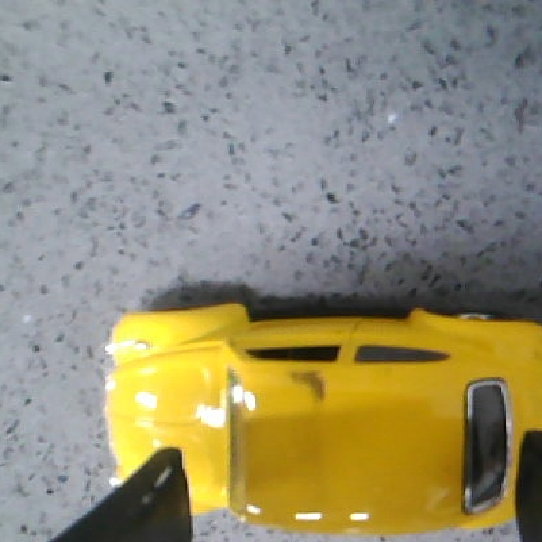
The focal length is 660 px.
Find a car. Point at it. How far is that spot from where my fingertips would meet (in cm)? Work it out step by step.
Where the fingertips would meet: at (364, 491), depth ≈ 11.7 cm
Car: at (346, 425), depth ≈ 12.6 cm
Ahead = object depth - fingertip depth = 12.6 - 11.7 = 0.9 cm
Right of the fingertips ≈ -0.3 cm
Down from the fingertips ≈ -1.0 cm
Distance = √(ahead² + right² + down²) = √(0.9² + (-0.3)² + (-1.0)²) = 1.4 cm
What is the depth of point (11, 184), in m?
0.167
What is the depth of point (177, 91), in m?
0.160
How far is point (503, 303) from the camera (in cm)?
15.7
